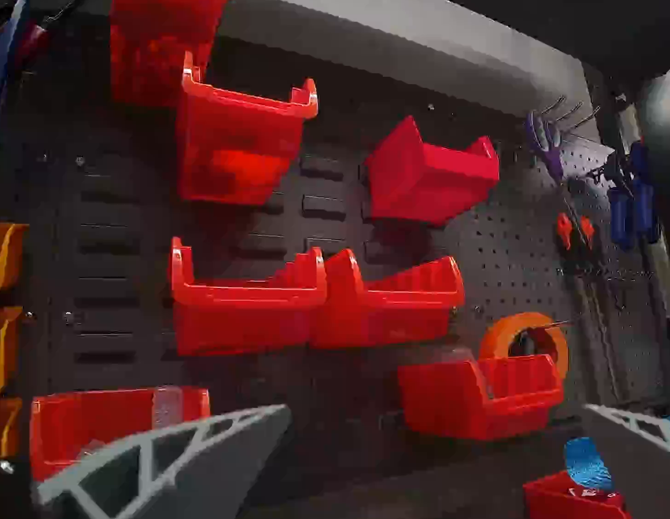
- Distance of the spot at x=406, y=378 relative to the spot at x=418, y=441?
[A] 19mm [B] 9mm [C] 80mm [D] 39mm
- [C]
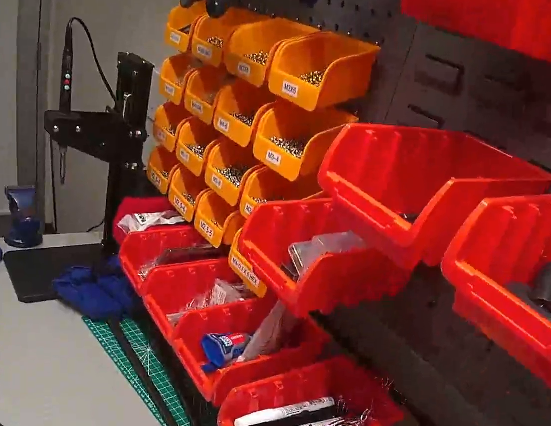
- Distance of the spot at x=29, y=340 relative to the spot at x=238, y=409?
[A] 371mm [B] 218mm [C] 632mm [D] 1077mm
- [A]
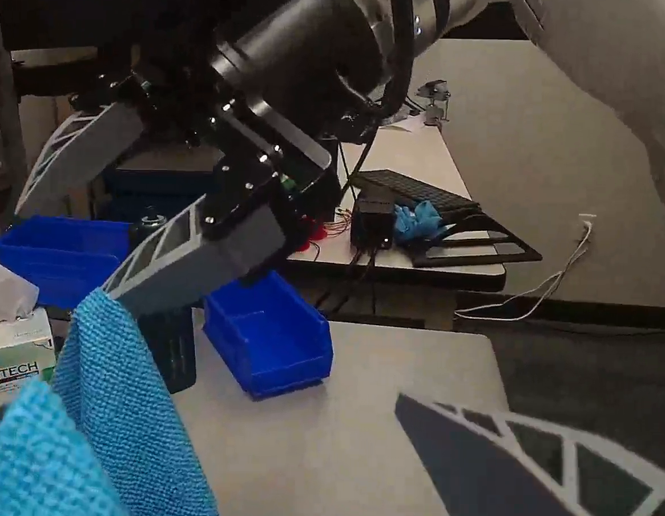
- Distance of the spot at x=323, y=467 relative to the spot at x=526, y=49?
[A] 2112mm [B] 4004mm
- [A]
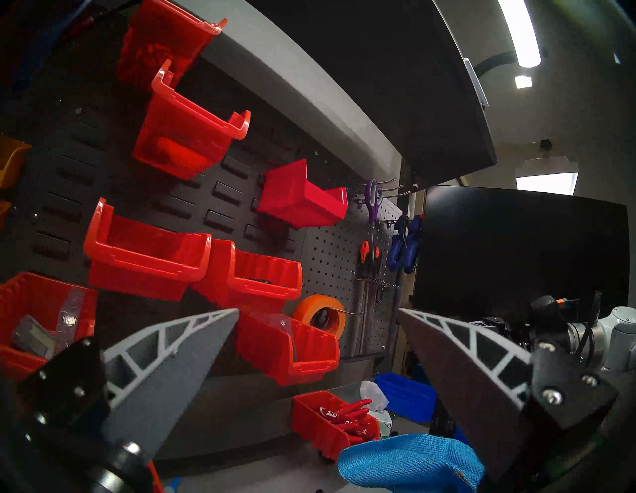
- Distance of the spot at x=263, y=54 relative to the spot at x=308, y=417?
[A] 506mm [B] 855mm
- [B]
